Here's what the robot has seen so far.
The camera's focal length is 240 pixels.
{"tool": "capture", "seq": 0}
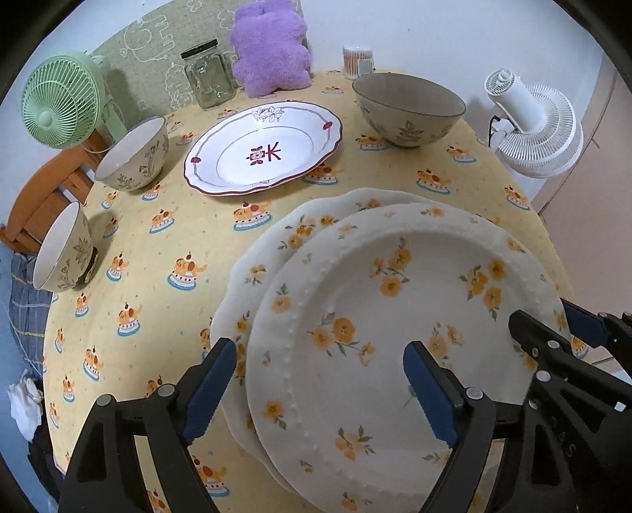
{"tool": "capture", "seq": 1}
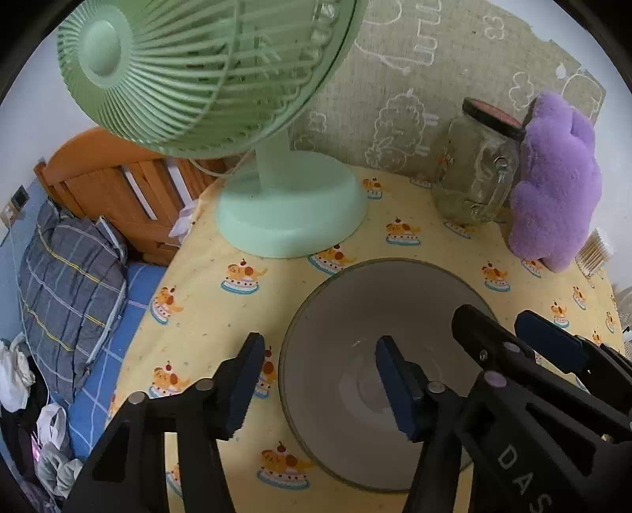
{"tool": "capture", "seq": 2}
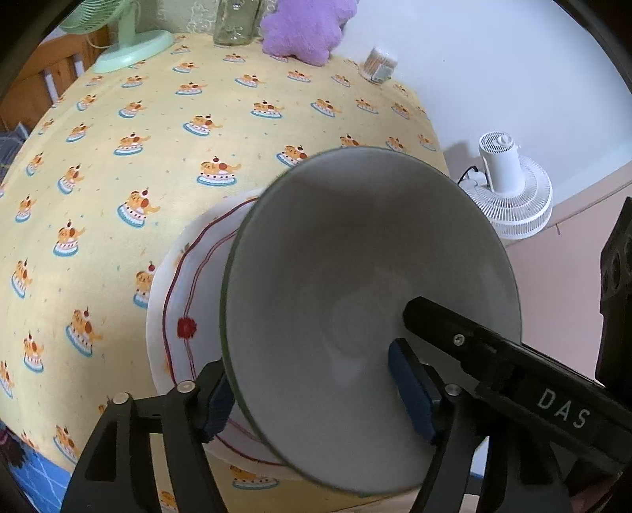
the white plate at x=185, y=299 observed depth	11.9 cm
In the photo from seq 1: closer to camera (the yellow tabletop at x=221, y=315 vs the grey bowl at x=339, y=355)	the grey bowl
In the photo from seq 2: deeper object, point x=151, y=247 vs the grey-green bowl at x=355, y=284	point x=151, y=247
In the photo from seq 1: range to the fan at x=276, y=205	23.4 cm
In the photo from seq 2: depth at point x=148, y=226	16.3 cm
